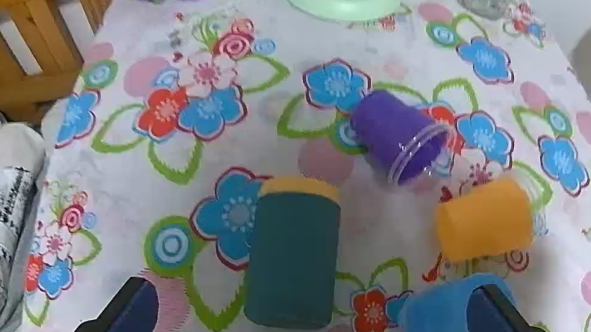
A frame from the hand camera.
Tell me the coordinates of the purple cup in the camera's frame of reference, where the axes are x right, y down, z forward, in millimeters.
(77, -26, 300)
